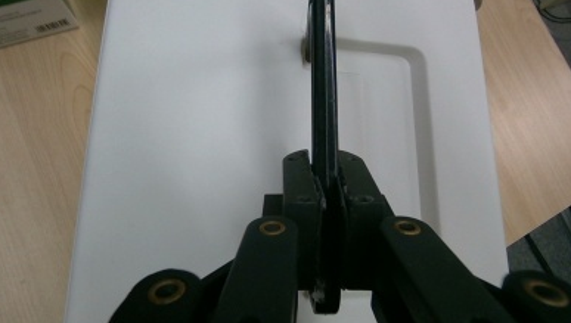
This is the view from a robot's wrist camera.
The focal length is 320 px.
Looking at pixel (286, 241) and pixel (15, 288), the one further back is pixel (15, 288).
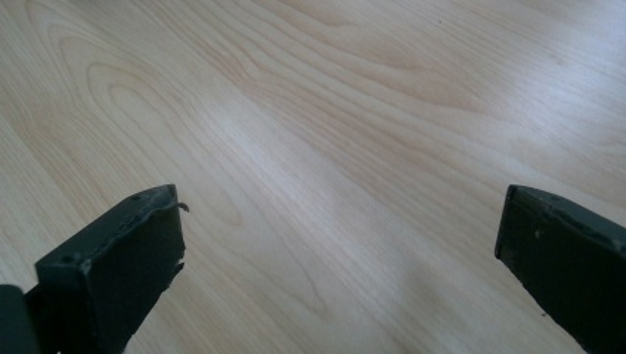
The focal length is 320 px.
Looking at pixel (24, 152) and pixel (18, 44), the one further back is pixel (18, 44).
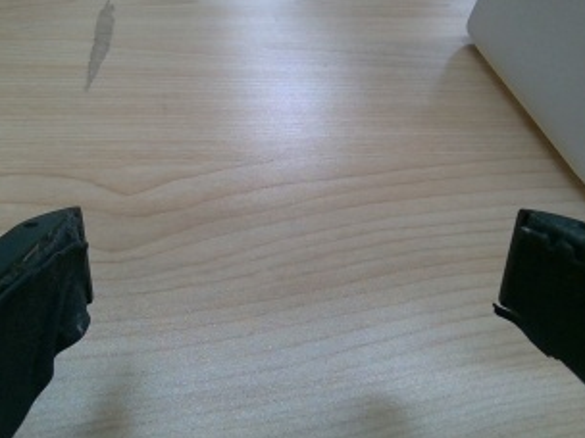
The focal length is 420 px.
Looking at pixel (387, 66) and pixel (326, 175), the one further back is pixel (387, 66).
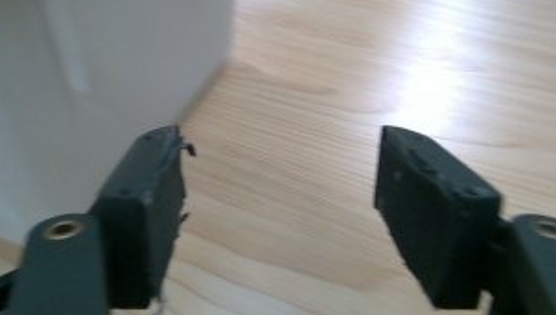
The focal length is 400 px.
Looking at pixel (367, 30) and pixel (247, 170), the one further back is pixel (367, 30).
